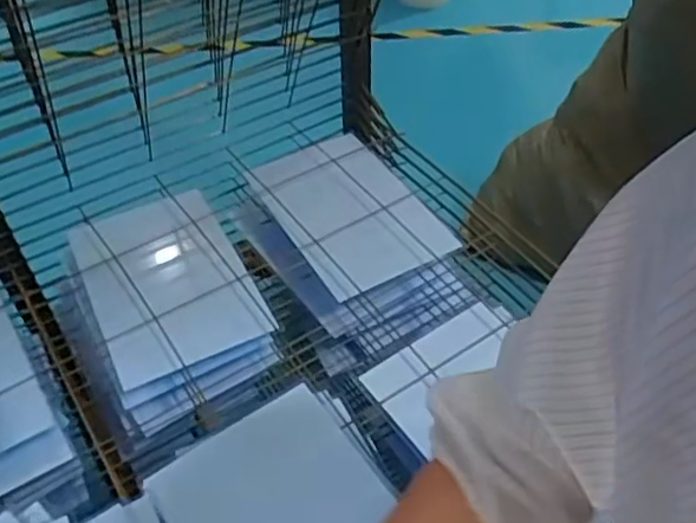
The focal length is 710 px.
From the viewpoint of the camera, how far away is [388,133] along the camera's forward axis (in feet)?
3.284

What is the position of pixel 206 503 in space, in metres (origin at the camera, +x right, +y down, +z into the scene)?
(-0.129, 0.221, 0.653)

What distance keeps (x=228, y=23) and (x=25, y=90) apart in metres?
0.241

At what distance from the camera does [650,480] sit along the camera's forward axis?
265 mm

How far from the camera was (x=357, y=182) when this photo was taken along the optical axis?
36.61 inches

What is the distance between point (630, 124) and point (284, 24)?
727 millimetres

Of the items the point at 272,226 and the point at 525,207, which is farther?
the point at 525,207

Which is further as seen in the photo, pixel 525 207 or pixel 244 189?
pixel 525 207

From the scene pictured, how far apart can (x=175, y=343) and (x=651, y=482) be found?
0.581 m

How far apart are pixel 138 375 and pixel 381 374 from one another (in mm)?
251

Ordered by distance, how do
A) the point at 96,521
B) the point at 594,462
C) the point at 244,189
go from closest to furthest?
the point at 594,462 < the point at 96,521 < the point at 244,189

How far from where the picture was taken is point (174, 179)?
3.123 feet

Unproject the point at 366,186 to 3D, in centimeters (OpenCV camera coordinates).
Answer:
(2.5, -9.7, 92.2)

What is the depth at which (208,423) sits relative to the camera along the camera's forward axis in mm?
776

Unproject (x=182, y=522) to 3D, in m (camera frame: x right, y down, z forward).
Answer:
(-0.150, 0.236, 0.647)

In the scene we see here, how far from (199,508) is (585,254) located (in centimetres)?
46.8

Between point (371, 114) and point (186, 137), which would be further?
point (371, 114)

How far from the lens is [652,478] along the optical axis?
0.864 ft

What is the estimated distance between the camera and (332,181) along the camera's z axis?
93.2 cm

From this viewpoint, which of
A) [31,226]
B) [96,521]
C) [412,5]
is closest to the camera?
[96,521]

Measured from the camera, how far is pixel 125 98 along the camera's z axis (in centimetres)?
83.9

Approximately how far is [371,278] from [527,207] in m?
0.731

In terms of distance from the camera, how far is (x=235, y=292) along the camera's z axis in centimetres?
81.1
